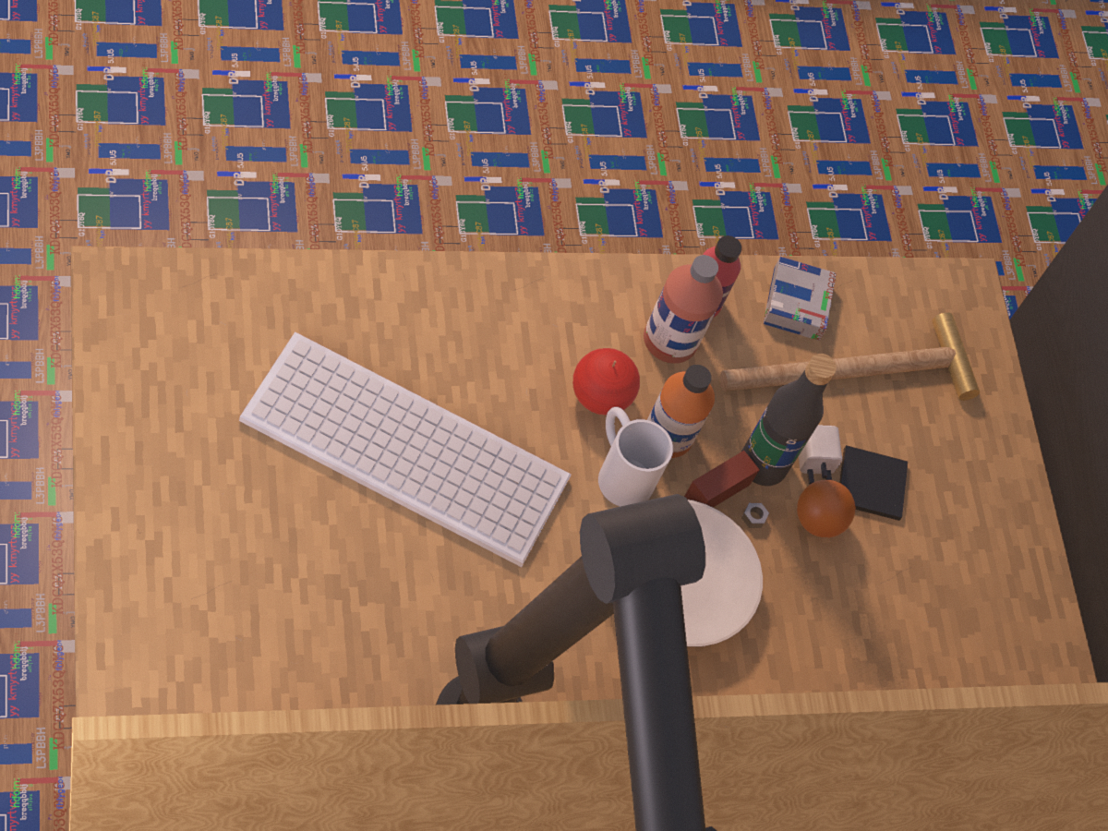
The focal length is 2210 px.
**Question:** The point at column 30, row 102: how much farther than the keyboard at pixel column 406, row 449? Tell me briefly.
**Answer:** It's 0.93 metres deeper.

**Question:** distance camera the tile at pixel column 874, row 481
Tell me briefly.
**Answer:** Looks like 2.61 metres.

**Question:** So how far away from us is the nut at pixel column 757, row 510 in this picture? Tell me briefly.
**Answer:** Its depth is about 2.56 metres.

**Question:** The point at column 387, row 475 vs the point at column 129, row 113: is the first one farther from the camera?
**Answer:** no

